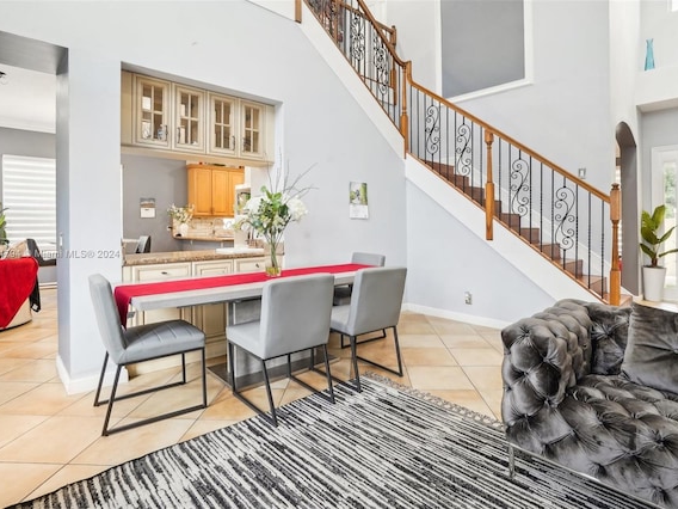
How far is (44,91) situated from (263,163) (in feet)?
12.1

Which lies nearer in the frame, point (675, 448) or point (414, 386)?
point (675, 448)

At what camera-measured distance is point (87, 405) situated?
265 centimetres

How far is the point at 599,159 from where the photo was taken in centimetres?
470

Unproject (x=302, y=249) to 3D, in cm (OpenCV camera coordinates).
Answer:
(-39, -6, 428)

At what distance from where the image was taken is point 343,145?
184 inches

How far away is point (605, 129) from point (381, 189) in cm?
277

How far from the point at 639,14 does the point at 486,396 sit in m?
6.80

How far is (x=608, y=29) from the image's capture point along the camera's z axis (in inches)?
179

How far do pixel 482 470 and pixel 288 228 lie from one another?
9.52 feet

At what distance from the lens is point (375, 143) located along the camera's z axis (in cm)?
499

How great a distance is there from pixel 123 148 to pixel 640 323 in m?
3.80

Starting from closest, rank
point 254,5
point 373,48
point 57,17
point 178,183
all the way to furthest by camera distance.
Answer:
point 57,17 < point 254,5 < point 373,48 < point 178,183

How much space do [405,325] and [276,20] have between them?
11.7ft

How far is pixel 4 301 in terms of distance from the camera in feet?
14.4

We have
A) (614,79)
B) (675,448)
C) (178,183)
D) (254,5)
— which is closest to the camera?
(675,448)

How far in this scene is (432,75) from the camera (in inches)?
251

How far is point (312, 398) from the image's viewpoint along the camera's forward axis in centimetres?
272

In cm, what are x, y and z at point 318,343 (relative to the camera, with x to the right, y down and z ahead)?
(-13, 58, 256)

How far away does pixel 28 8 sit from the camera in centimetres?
263

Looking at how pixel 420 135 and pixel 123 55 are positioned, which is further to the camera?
pixel 420 135

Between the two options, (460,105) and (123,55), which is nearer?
(123,55)

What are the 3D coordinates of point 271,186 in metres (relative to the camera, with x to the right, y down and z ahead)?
(-0.73, -0.73, 4.25)
